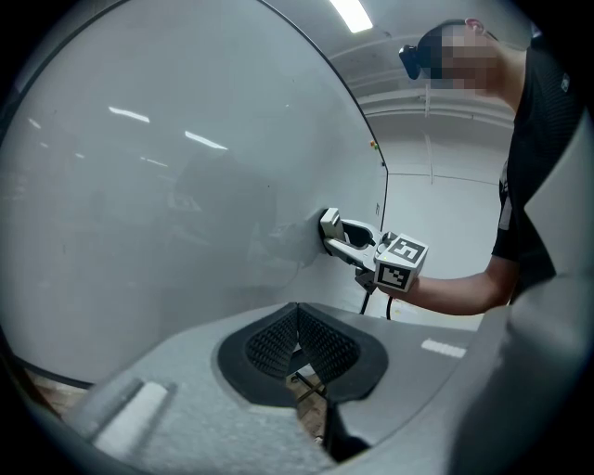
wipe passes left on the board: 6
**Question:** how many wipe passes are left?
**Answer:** 6 passes

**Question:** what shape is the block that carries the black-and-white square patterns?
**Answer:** It's roughly a cube.

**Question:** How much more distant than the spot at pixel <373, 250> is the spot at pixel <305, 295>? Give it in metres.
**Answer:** Roughly 0.053 m farther from the camera.

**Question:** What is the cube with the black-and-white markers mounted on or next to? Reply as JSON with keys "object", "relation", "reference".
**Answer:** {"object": "marker cube", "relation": "next to", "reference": "person's hand"}

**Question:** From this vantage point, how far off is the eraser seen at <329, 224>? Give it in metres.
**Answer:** Around 0.286 m.

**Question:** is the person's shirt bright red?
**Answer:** No, it's black.

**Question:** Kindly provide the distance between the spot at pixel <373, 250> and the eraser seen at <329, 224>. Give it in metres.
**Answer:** roughly 0.104 m

